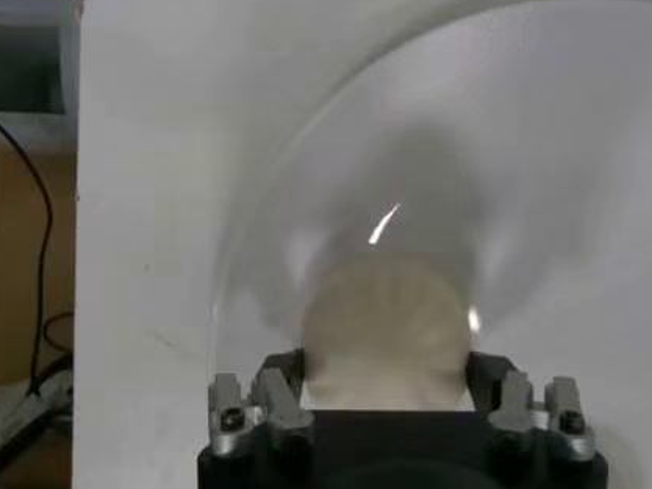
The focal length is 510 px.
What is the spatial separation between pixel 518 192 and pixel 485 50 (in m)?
0.065

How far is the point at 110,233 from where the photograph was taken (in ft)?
0.833

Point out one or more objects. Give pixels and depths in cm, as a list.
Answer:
- baozi [386, 319]: 22.9 cm

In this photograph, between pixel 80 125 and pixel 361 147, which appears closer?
pixel 361 147

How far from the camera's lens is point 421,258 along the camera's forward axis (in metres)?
0.238

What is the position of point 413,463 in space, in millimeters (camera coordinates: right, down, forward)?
(24, 60, 139)

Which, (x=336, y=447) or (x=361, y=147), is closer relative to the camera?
(x=336, y=447)

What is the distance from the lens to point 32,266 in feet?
3.248

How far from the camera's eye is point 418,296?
0.752 ft

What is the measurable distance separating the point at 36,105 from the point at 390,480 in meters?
0.837

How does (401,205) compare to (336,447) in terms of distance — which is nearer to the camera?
(336,447)

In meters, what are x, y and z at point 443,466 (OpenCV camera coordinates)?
(0.032, 0.060, 0.137)

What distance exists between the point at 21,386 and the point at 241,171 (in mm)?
994

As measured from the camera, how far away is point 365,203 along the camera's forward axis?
0.233 meters

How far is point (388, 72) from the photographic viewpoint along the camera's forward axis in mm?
214

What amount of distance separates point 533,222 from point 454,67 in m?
0.080

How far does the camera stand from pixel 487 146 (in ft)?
0.743

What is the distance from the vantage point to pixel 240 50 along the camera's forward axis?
0.239 metres
